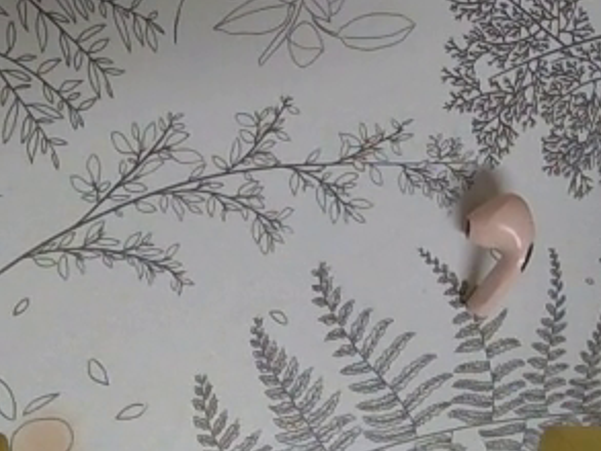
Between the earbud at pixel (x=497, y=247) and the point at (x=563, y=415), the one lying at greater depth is the point at (x=563, y=415).
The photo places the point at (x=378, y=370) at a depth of 203mm.
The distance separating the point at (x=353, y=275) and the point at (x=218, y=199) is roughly 40mm.
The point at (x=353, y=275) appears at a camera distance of 195mm.
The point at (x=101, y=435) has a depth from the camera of 173mm.
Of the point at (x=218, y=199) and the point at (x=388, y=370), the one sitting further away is the point at (x=388, y=370).
